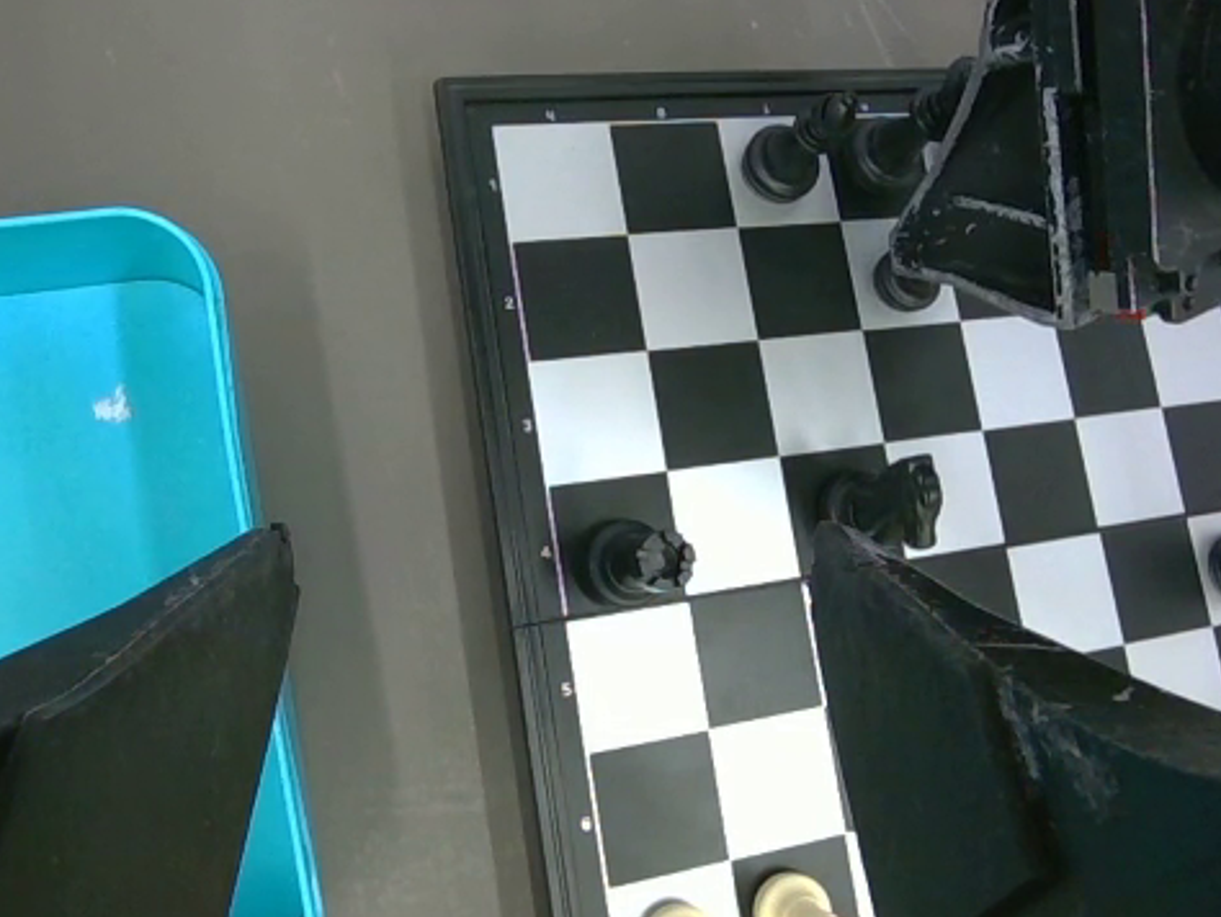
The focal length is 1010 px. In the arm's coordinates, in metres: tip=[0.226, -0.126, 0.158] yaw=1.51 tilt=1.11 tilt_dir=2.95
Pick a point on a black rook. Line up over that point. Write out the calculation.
Black rook: pixel (637, 560)
Going straight down, the gripper lands at: (423, 599)
Error right in the image ~ 0.051 m
Error up in the image ~ 0.009 m
Image right, in the arm's axes = (cos(yaw), sin(yaw)) = (cos(1.51), sin(1.51)) = (0.061, 0.998)
Image up, in the arm's axes = (-sin(yaw), cos(yaw)) = (-0.998, 0.061)
Move = error right * image right + error up * image up = 0.051 * (0.061, 0.998) + 0.009 * (-0.998, 0.061) = (-0.006, 0.051) m
Goal = tip + move = (0.226, -0.126) + (-0.006, 0.051) = (0.220, -0.075) m
Length of the move = sqrt((-0.006)**2 + 0.051**2) = 0.051 m
Lined up to begin with (within 0.02 m)? 0.051 >= 0.02, so no
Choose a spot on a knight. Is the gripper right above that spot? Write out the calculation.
Knight: pixel (884, 501)
Going straight down, the gripper lands at: (423, 599)
Error right in the image ~ 0.119 m
Error up in the image ~ 0.026 m
Image right, in the arm's axes = (cos(yaw), sin(yaw)) = (cos(1.51), sin(1.51)) = (0.061, 0.998)
Image up, in the arm's axes = (-sin(yaw), cos(yaw)) = (-0.998, 0.061)
Move = error right * image right + error up * image up = 0.119 * (0.061, 0.998) + 0.026 * (-0.998, 0.061) = (-0.019, 0.120) m
Goal = tip + move = (0.226, -0.126) + (-0.019, 0.120) = (0.207, -0.006) m
Length of the move = sqrt((-0.019)**2 + 0.120**2) = 0.121 m
Lined up (within 0.02 m)? 0.121 >= 0.02, so no
